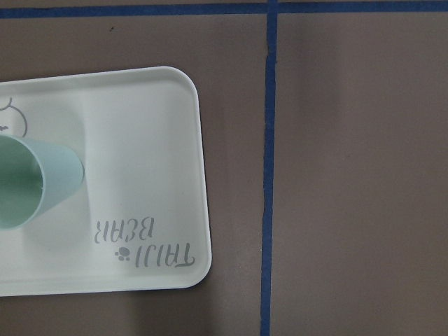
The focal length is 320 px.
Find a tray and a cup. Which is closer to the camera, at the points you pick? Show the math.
Tray: at (133, 231), depth ≈ 33.8 cm
Cup: at (49, 164), depth ≈ 26.9 cm
Compare the depths: 26.9 < 33.8
Answer: cup
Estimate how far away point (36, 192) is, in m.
0.332
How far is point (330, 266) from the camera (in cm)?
33.2
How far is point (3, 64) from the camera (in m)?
0.331
